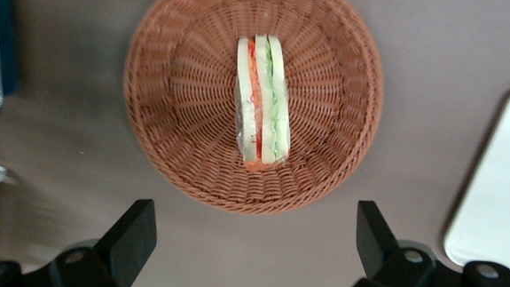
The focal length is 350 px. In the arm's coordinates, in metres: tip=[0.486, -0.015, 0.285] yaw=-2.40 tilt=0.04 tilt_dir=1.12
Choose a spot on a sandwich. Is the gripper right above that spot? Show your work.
Sandwich: at (261, 104)
Where the gripper would land: (279, 113)
Offset right in the image ≈ -0.018 m
Offset up in the image ≈ 0.008 m
Image right, in the arm's axes = (cos(yaw), sin(yaw)) = (cos(-2.40), sin(-2.40)) = (-0.737, -0.675)
Image up, in the arm's axes = (-sin(yaw), cos(yaw)) = (0.675, -0.737)
Move = offset right · image right + offset up · image up = -0.018 · (-0.737, -0.675) + 0.008 · (0.675, -0.737) = (0.019, 0.006) m
New position = tip + move = (0.486, -0.015) + (0.019, 0.006) = (0.505, -0.009) m
Length of the move = √(0.019² + 0.006²) = 0.01992 m
Lined up (within 0.02 m)? 0.01992 < 0.02, so yes
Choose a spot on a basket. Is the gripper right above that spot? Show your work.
Basket: at (176, 55)
Where the gripper would land: (279, 113)
Offset right in the image ≈ -0.131 m
Offset up in the image ≈ 0.054 m
Image right, in the arm's axes = (cos(yaw), sin(yaw)) = (cos(-2.40), sin(-2.40)) = (-0.737, -0.675)
Image up, in the arm's axes = (-sin(yaw), cos(yaw)) = (0.675, -0.737)
Move = offset right · image right + offset up · image up = -0.131 · (-0.737, -0.675) + 0.054 · (0.675, -0.737) = (0.133, 0.049) m
New position = tip + move = (0.486, -0.015) + (0.133, 0.049) = (0.619, 0.034) m
Length of the move = √(0.133² + 0.049²) = 0.142 m
Lined up (within 0.02 m)? 0.142 ≥ 0.02, so no
